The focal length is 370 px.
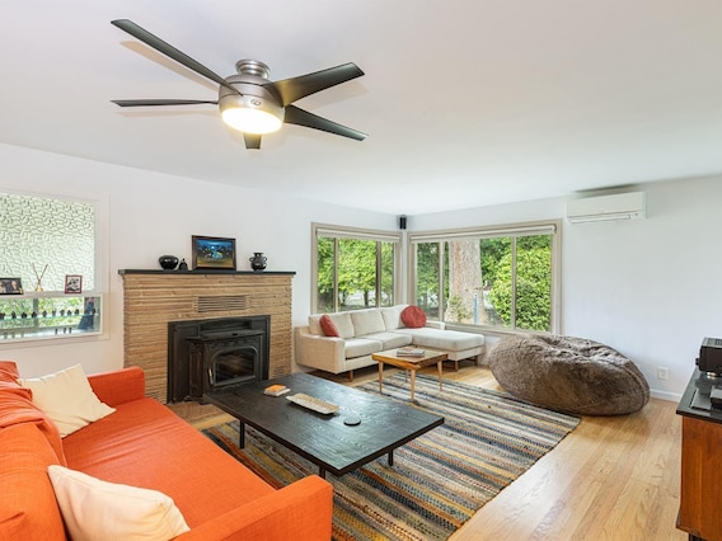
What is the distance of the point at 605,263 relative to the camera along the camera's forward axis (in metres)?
4.35

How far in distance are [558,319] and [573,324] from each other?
0.19 m

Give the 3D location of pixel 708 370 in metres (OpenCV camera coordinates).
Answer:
(2.16, 0.62, 2.20)

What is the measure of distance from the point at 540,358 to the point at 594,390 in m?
0.53

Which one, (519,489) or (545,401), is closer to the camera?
(519,489)

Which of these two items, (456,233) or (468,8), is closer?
(468,8)

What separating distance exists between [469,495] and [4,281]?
12.8ft

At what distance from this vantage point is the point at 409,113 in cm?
236

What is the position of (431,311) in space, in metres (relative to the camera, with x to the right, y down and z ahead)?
(1.24, 0.72, 6.38)

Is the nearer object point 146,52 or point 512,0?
point 512,0

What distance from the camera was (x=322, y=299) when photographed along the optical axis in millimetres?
5543

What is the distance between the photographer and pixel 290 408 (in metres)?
2.57

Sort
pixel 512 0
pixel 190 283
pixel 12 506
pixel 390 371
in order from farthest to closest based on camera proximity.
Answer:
pixel 390 371 > pixel 190 283 > pixel 512 0 > pixel 12 506

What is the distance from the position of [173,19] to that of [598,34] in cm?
178

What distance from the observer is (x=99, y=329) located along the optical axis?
361cm

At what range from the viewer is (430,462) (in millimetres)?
2615

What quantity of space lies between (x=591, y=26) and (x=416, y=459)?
272 cm

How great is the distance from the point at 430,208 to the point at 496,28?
4367 millimetres

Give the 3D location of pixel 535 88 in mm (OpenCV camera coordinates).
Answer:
(969, -1009, 2003)

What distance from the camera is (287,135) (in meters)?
2.85

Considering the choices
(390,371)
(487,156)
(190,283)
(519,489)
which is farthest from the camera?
(390,371)

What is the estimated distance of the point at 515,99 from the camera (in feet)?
7.01

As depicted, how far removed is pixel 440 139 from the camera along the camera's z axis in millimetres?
2801
